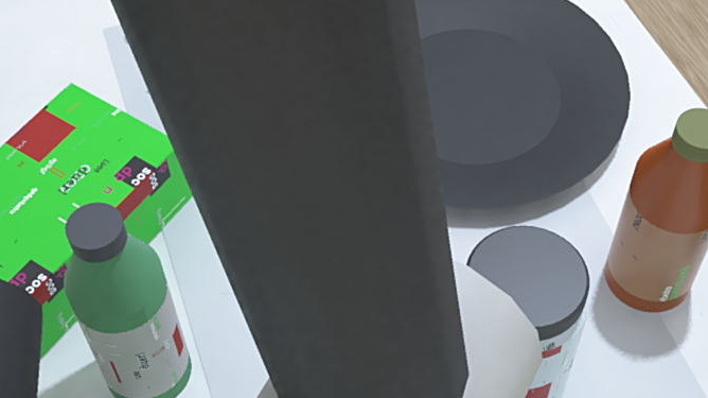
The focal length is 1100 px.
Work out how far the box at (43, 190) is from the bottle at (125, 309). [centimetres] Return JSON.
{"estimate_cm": 15.6}
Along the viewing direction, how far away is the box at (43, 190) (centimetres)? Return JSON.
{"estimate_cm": 72.6}
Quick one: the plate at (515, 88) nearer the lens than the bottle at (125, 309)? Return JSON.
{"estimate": false}
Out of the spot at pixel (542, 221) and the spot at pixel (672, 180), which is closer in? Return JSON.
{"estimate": "spot at pixel (672, 180)"}
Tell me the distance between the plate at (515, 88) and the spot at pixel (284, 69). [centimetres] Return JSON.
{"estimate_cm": 57.8}
